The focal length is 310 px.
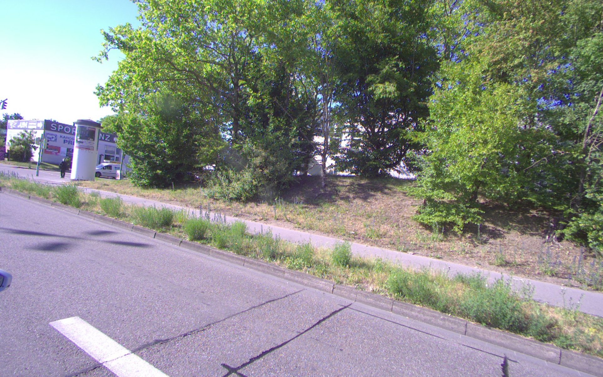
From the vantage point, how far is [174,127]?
668 inches

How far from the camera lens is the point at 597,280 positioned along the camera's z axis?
669 cm

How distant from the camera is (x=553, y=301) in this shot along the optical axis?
219 inches

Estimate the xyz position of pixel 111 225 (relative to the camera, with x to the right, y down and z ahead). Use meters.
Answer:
(-5.50, 0.78, 8.91)

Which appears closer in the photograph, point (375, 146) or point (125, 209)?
point (125, 209)

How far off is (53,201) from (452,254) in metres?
13.5

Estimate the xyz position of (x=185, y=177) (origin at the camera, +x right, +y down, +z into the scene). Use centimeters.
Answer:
(-638, -99, 1687)

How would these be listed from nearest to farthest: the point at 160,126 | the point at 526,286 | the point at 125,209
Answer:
1. the point at 526,286
2. the point at 125,209
3. the point at 160,126

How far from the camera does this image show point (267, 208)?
1300cm

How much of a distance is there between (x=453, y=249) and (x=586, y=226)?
2975mm

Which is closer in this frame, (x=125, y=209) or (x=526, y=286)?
(x=526, y=286)

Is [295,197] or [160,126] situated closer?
[295,197]

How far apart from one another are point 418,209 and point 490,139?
3125 millimetres

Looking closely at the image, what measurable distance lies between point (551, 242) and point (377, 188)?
6.52m

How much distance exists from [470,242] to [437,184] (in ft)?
6.97

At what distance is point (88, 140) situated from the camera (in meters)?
20.9

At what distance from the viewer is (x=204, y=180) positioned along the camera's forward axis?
17759 mm

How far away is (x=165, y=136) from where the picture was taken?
15867mm

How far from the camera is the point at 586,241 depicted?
28.2ft

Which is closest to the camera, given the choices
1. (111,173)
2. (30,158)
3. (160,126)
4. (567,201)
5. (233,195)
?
(567,201)

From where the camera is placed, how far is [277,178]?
14.4m

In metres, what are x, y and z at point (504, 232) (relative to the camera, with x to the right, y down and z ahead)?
(6.17, 1.05, 9.47)

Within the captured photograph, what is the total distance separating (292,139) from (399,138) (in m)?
5.70
